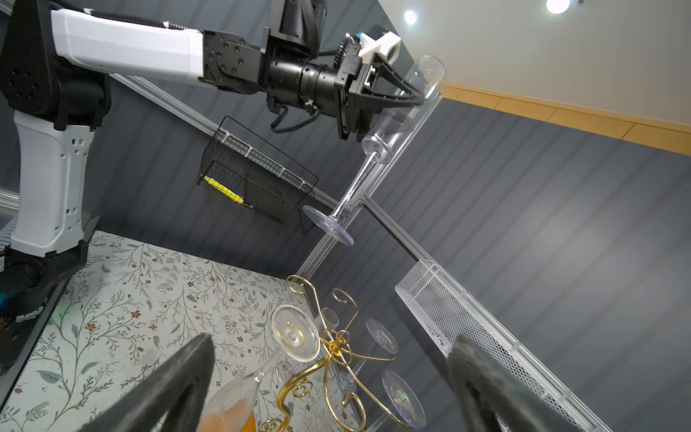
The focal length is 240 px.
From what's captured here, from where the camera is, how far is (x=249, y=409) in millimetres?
318

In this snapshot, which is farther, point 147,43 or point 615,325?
point 615,325

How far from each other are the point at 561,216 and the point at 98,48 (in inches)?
35.45

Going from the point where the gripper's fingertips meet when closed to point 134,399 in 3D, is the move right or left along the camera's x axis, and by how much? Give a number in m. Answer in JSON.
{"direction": "left", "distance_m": 0.051}

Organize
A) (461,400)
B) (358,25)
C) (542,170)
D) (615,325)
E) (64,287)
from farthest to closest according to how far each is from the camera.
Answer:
(358,25), (542,170), (64,287), (615,325), (461,400)

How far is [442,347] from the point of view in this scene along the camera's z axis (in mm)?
538

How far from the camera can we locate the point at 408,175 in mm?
938

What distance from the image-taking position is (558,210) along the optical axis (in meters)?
0.579

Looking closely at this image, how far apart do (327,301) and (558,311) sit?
715 millimetres

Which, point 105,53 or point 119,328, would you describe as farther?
point 119,328

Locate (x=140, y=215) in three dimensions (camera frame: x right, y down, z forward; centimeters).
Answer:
(-57.5, 1.3, 72.3)

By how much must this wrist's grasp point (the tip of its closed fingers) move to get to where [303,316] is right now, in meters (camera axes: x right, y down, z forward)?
(-0.037, 0.081, 0.226)

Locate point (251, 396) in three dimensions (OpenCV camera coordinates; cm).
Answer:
(-10.4, 22.3, 31.1)

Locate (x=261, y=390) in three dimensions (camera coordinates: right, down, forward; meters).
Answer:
(-0.173, 0.408, 0.587)

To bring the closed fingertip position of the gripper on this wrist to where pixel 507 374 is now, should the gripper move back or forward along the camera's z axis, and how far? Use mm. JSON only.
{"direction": "back", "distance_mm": 24}

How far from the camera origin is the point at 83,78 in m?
0.336

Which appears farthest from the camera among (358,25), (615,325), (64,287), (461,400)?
(358,25)

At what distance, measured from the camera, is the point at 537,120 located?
68.2cm

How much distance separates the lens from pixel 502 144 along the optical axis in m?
0.726

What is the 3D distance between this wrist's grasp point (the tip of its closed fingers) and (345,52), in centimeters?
30.6

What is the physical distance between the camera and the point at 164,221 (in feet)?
2.492

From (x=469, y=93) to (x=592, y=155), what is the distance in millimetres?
425

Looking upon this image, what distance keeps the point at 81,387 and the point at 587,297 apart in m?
0.947

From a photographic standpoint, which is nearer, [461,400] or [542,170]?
[461,400]

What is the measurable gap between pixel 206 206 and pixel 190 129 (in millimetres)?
232

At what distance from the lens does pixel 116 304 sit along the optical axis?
1.732 ft

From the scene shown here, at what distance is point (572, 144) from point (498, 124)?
7.75 inches
